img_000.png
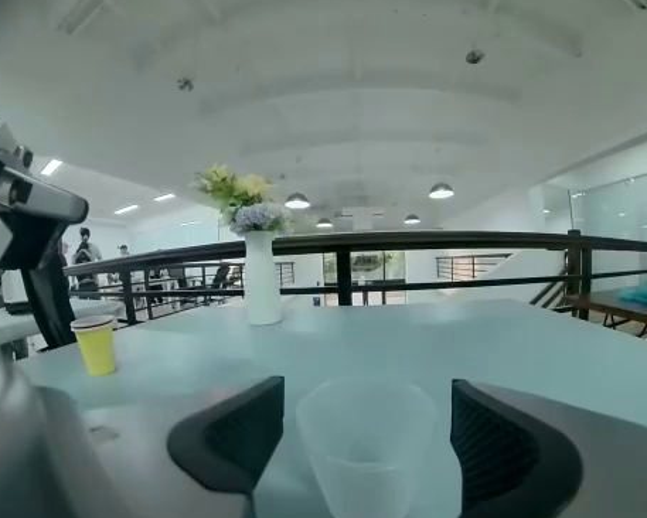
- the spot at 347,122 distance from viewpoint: 3.64 meters
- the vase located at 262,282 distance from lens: 0.55 meters
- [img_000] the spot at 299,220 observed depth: 6.59 meters
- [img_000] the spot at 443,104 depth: 2.78 meters
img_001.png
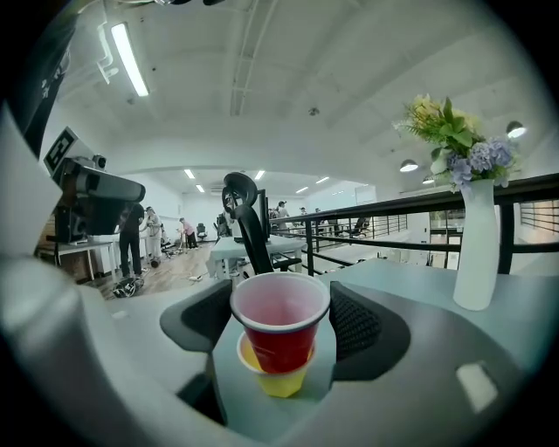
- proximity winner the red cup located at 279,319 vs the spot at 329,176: the red cup located at 279,319
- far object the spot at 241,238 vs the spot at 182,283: the spot at 182,283
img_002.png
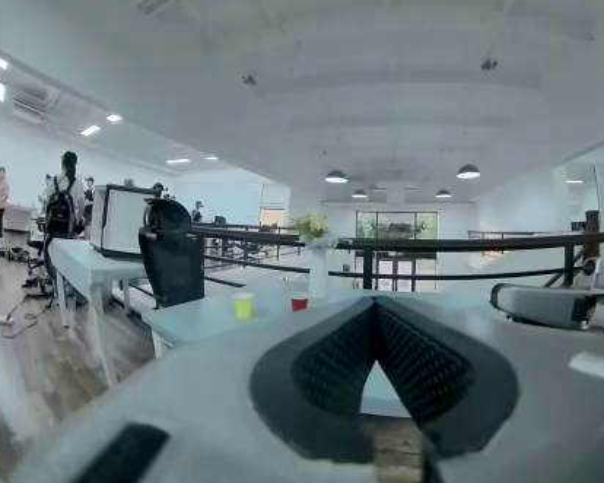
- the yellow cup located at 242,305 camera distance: 0.82 meters
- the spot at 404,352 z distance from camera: 0.09 meters
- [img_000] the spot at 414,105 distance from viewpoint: 2.99 meters
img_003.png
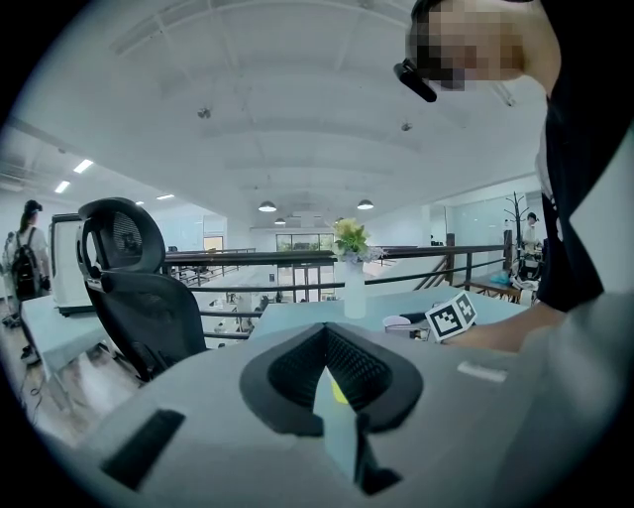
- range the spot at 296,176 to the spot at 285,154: 0.94 meters
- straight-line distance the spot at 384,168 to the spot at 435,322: 4.94 meters
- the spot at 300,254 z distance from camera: 0.92 meters
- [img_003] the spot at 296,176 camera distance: 4.40 meters
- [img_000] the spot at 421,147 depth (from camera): 3.95 meters
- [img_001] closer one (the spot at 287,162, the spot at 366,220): the spot at 287,162
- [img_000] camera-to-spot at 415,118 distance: 3.26 meters
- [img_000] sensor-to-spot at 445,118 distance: 3.06 meters
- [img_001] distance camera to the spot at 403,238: 3.84 meters
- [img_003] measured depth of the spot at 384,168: 4.01 meters
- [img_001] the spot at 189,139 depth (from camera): 2.17 meters
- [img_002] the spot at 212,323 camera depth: 0.78 meters
